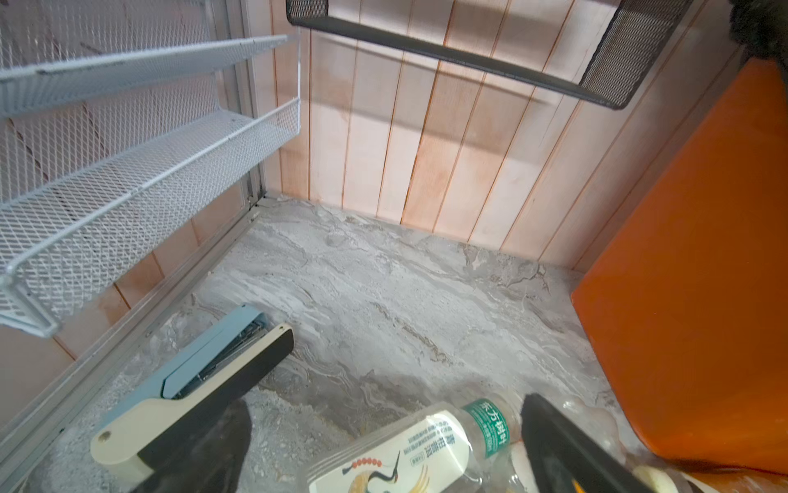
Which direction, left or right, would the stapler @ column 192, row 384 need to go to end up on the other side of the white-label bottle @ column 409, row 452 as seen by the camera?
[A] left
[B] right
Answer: B
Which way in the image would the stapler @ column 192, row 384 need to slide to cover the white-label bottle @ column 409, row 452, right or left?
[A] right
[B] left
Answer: A
